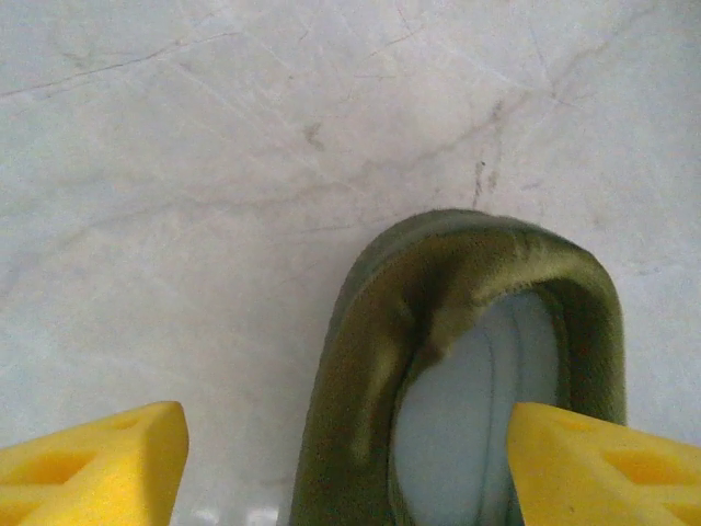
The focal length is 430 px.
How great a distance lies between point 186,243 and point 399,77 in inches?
3.41

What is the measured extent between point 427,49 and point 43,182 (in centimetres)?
12.7

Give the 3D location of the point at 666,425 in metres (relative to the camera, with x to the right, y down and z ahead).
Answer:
(0.117, 0.059, 0.155)

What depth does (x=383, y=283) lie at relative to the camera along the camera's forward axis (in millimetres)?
94

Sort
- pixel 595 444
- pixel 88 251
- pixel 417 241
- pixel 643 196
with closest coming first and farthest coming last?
pixel 595 444
pixel 417 241
pixel 88 251
pixel 643 196

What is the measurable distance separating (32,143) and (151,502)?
0.361 feet

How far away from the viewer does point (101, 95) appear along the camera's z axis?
0.423 feet

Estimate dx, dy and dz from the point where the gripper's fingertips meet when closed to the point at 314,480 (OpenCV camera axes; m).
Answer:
(-0.008, 0.015, 0.007)

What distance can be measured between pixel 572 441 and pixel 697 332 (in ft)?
0.403

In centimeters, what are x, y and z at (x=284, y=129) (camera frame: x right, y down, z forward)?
(-1.9, -4.3, 13.6)

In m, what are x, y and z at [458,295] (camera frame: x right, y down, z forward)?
(0.023, 0.006, 0.088)

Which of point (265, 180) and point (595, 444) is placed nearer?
point (595, 444)

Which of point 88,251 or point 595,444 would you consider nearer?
point 595,444

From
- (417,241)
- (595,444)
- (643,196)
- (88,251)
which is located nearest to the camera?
(595,444)

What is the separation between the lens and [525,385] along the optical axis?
4.54 inches

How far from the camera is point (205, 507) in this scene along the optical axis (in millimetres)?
136

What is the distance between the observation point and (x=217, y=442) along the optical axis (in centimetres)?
13.6

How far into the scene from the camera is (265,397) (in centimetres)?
13.7

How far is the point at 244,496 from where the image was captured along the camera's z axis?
13.7 centimetres

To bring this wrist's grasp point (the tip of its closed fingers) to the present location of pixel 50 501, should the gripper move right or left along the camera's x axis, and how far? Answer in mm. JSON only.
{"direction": "left", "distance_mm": 41}

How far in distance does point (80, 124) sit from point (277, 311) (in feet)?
0.270

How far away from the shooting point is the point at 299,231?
5.40 inches

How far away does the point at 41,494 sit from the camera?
0.059 meters

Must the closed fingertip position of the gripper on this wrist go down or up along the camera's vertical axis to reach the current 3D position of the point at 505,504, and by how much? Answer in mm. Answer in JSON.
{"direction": "down", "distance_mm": 32}

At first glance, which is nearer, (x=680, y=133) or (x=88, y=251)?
(x=88, y=251)

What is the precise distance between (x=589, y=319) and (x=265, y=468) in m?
0.105

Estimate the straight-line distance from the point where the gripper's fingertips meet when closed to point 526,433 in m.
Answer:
0.036
